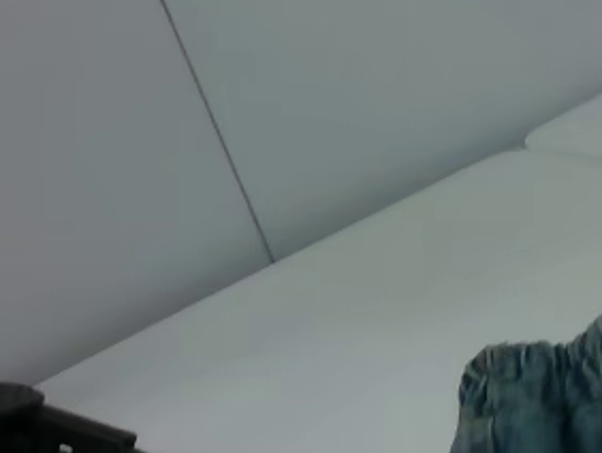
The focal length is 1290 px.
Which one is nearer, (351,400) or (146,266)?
(351,400)

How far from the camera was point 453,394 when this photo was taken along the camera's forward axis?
0.598 m

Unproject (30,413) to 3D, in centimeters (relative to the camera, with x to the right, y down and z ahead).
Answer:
(-9.9, 6.8, 47.9)

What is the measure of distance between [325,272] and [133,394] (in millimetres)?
148

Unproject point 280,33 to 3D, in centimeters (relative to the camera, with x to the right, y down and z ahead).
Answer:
(-1.4, -13.3, 88.1)

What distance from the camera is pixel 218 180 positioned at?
88.7 centimetres

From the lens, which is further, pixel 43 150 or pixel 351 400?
pixel 43 150

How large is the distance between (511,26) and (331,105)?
0.150 metres

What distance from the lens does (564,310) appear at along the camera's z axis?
2.086ft

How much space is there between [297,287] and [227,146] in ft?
0.404

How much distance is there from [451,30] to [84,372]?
1.156 feet

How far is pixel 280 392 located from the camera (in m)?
0.680

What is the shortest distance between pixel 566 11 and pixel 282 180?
0.250 m

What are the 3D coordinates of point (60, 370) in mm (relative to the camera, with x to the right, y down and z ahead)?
(-160, 96, 869)

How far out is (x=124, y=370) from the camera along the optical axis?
2.637 ft

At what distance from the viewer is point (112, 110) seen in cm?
85.3

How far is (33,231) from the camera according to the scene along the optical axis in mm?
849

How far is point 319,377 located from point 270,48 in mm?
287

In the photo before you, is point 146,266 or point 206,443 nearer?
point 206,443

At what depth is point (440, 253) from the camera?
30.63 inches

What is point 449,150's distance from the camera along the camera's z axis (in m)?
0.942
